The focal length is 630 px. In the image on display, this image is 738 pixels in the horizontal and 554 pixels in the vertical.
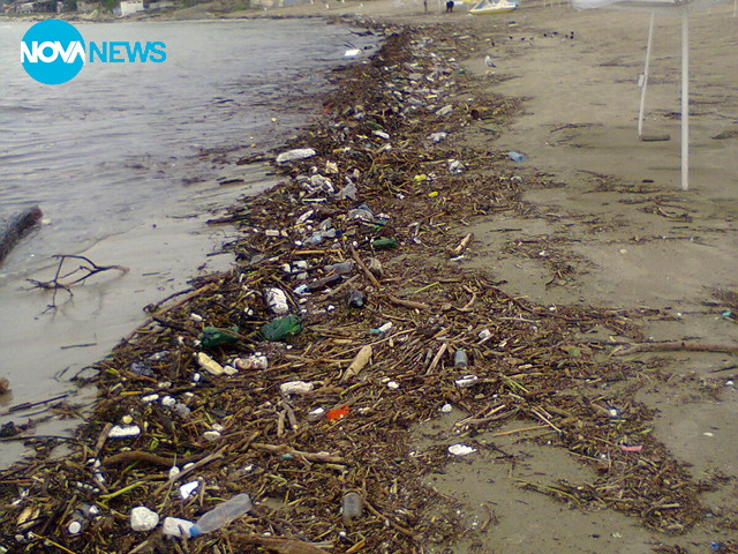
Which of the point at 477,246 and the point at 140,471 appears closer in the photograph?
the point at 140,471

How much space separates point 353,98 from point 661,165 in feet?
21.4

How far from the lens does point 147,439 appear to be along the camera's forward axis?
3059 millimetres

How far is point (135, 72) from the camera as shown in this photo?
773 inches

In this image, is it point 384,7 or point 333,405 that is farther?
point 384,7

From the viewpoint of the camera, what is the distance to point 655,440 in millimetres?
2684

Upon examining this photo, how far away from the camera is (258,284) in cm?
454

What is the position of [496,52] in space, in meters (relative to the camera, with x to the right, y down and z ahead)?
(3.19, -5.62, 15.73)

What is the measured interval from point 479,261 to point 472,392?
5.26 feet

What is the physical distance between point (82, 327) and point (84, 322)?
7 cm

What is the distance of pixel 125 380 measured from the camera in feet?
11.7

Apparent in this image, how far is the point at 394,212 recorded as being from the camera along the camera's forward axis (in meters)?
5.82

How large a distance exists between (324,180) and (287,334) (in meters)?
3.12

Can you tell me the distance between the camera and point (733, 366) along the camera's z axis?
3119 mm

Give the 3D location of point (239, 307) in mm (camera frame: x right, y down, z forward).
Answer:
(-878, 207, 4250)

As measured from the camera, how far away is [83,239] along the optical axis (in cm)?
617

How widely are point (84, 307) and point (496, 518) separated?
3548 millimetres

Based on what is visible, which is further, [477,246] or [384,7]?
[384,7]

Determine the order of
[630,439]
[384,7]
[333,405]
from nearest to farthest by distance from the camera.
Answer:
1. [630,439]
2. [333,405]
3. [384,7]

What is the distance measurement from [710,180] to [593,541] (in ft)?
14.7

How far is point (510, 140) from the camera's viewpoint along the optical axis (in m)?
7.71

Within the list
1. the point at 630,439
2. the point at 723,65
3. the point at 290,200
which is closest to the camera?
the point at 630,439

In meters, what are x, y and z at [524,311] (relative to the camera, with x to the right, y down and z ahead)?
(0.94, 0.21, 3.80)
